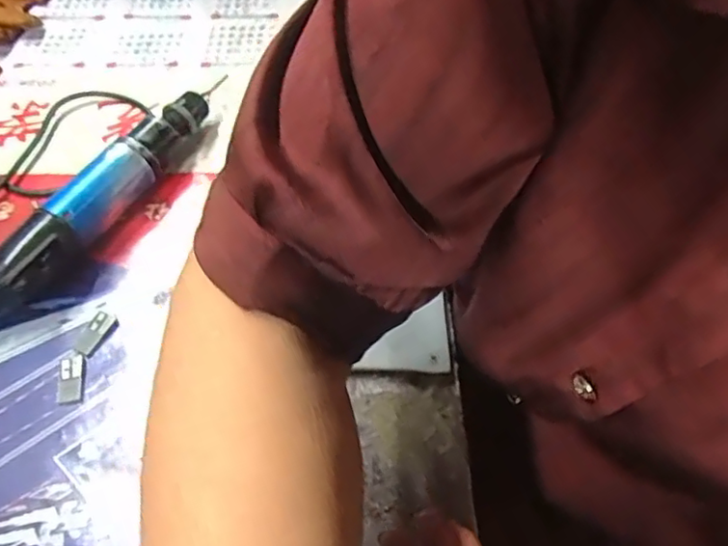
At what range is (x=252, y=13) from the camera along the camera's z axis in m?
0.57

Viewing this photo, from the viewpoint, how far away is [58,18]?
1.891ft

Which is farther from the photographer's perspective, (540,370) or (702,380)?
(540,370)

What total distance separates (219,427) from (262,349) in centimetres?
2.6

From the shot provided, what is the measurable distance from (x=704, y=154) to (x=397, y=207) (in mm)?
108

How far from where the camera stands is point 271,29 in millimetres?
558

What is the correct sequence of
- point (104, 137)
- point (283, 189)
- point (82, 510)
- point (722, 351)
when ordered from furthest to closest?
1. point (104, 137)
2. point (82, 510)
3. point (722, 351)
4. point (283, 189)

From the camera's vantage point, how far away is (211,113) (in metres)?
0.47

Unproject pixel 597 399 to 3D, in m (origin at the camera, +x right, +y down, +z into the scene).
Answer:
(0.100, 0.055, 0.266)

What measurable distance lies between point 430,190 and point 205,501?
11.3 centimetres

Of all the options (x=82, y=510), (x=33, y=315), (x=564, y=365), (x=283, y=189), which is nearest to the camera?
(x=283, y=189)

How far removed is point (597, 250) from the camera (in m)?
0.25

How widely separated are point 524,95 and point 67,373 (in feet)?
1.00

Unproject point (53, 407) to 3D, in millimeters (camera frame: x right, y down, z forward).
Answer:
(-177, 77, 344)

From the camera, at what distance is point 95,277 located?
39.4cm

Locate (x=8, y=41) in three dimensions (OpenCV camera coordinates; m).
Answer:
(-0.322, -0.209, 0.545)

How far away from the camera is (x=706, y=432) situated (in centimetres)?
23.9

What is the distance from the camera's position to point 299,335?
0.20 meters

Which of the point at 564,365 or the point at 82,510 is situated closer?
the point at 564,365

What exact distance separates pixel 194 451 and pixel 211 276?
0.185 ft

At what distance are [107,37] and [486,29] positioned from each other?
1.641 feet

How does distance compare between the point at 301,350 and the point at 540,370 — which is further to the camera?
the point at 540,370

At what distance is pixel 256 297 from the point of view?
193 millimetres
